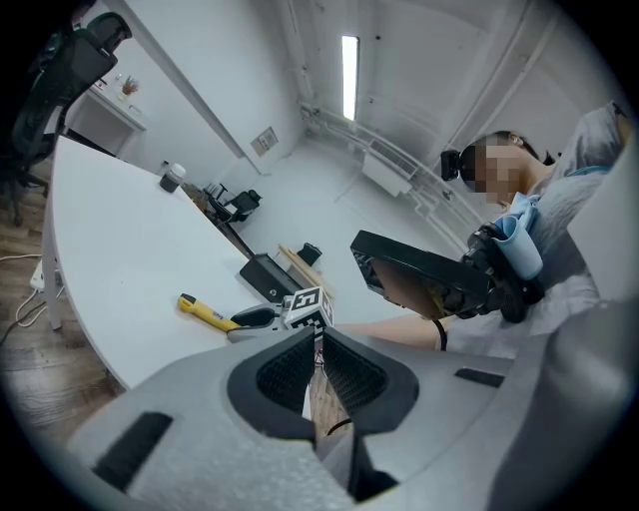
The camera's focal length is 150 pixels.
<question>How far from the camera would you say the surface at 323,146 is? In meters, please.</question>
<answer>roughly 3.138 meters</answer>
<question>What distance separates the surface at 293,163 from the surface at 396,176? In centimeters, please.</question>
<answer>roughly 230.1 centimeters</answer>
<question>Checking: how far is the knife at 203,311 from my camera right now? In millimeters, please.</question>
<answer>roughly 218 millimeters</answer>
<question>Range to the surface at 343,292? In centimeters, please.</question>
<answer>roughly 270.9 centimeters</answer>
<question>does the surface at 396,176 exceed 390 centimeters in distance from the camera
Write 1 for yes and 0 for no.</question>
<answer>0</answer>
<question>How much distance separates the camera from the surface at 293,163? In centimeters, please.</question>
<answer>roughly 317.5 centimeters</answer>
